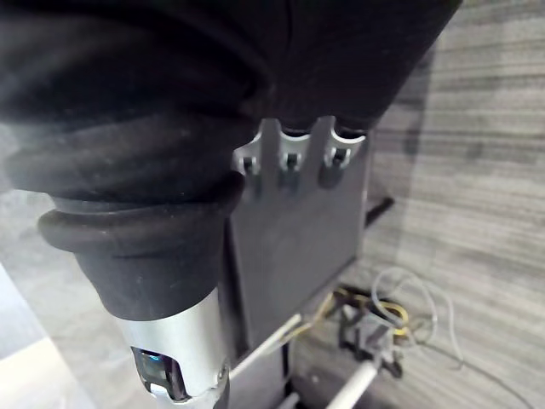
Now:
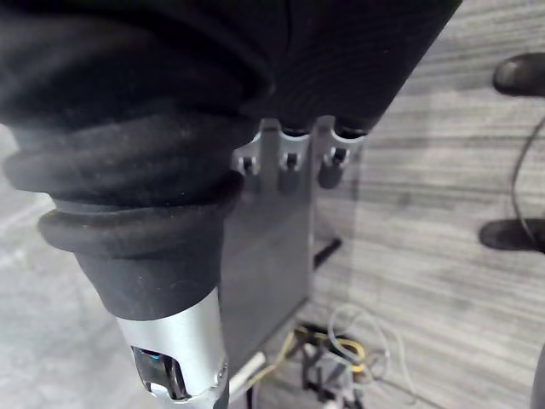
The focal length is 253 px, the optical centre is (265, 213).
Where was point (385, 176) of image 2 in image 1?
[453, 124]
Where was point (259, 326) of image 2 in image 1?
[309, 279]
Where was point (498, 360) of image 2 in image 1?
out of view
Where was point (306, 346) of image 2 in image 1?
[346, 307]
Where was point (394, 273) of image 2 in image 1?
[453, 235]
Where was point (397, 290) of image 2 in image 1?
[453, 254]
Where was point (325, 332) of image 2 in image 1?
[367, 295]
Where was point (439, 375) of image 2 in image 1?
[492, 343]
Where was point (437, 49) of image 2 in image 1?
out of view
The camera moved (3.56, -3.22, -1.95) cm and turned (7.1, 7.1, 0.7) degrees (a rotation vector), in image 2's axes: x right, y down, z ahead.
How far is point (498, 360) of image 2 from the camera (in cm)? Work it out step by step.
Same point in image 1: out of view, so can't triangulate
Depth by eye ≈ 58.0 cm
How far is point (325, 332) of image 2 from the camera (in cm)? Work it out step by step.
Same point in image 1: (367, 295)
Lens distortion: small
Without the rotation = (367, 295) rotated by (-7.1, -7.1, -0.7) degrees = (337, 326)
Shift in x = 337 - 325 = 12 px
Pixels from centre = 337 - 265 = 72 px
Depth = (focal length * move right - pixels from centre * move ahead) / shift = (253 * 3.56 - 72 * (-1.95)) / 12 = (900.68 - (-140.4)) / 12 = 1041.08 / 12 = 86.8 cm
